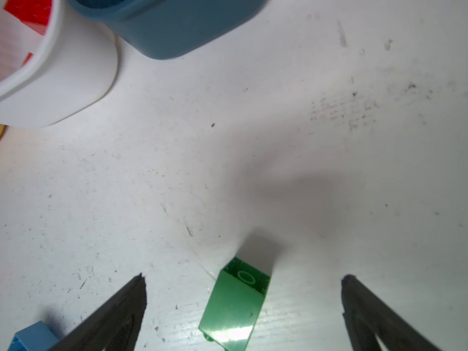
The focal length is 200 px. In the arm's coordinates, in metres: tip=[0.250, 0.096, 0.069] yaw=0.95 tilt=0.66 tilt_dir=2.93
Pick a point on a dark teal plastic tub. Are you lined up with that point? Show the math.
Dark teal plastic tub: pixel (166, 27)
Going straight down, the gripper lands at: (265, 253)
Error right in the picture ≈ -0.062 m
Error up in the picture ≈ 0.156 m
Picture right, in the arm's axes = (cos(yaw), sin(yaw)) = (cos(0.95), sin(0.95)) = (0.582, 0.813)
Picture up, in the arm's axes = (-sin(yaw), cos(yaw)) = (-0.813, 0.582)
Move = error right * picture right + error up * picture up = -0.062 * (0.582, 0.813) + 0.156 * (-0.813, 0.582) = (-0.163, 0.040) m
New position = tip + move = (0.250, 0.096) + (-0.163, 0.040) = (0.087, 0.136) m
Length of the move = sqrt((-0.163)^2 + 0.040^2) = 0.168 m
Lined up (within 0.02 m)? 0.168 >= 0.02, so no
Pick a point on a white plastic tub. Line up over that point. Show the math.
White plastic tub: pixel (27, 96)
Going straight down, the gripper lands at: (265, 253)
Error right in the picture ≈ -0.183 m
Error up in the picture ≈ 0.117 m
Picture right, in the arm's axes = (cos(yaw), sin(yaw)) = (cos(0.95), sin(0.95)) = (0.582, 0.813)
Picture up, in the arm's axes = (-sin(yaw), cos(yaw)) = (-0.813, 0.582)
Move = error right * picture right + error up * picture up = -0.183 * (0.582, 0.813) + 0.117 * (-0.813, 0.582) = (-0.202, -0.081) m
New position = tip + move = (0.250, 0.096) + (-0.202, -0.081) = (0.048, 0.015) m
Length of the move = sqrt((-0.202)^2 + (-0.081)^2) = 0.218 m
Already lined up (within 0.02 m)? 0.218 >= 0.02, so no
